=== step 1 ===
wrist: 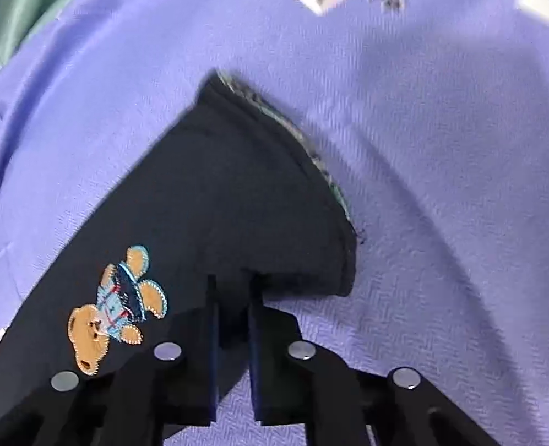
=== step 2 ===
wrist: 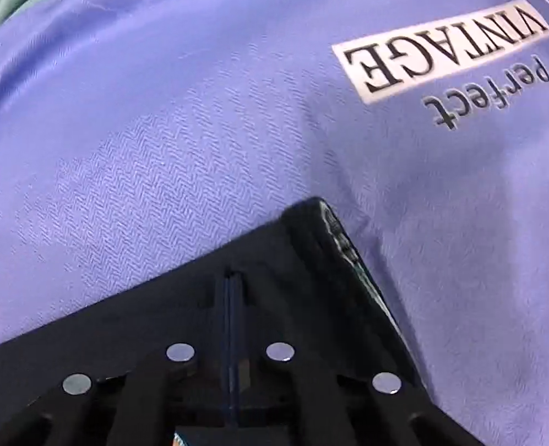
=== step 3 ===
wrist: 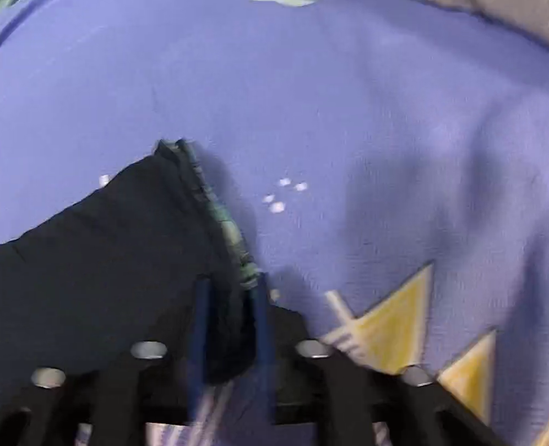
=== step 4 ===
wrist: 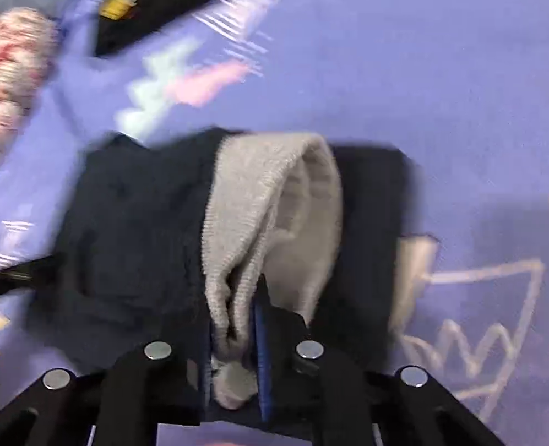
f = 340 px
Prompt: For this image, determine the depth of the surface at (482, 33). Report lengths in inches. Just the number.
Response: 8.3

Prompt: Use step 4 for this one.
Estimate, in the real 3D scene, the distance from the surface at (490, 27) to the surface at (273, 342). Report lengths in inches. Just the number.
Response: 11.7

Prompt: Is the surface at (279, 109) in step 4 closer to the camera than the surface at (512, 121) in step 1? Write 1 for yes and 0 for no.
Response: 0

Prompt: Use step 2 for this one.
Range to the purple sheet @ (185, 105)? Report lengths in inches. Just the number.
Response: 6.1

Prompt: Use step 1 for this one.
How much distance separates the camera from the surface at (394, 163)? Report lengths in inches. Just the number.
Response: 5.0

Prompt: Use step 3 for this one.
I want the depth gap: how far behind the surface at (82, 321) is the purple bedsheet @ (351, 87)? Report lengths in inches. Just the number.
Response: 2.0

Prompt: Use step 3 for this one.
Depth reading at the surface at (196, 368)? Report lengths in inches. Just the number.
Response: 3.0

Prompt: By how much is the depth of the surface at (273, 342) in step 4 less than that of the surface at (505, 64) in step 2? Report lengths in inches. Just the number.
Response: 2.3

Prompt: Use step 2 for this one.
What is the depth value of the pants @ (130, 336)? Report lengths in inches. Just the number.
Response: 4.8

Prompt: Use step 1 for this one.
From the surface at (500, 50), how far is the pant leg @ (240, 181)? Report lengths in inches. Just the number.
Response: 5.5

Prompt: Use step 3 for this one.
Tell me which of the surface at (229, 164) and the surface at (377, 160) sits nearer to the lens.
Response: surface at (377, 160)

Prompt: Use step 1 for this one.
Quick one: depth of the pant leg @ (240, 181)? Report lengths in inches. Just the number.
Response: 5.7

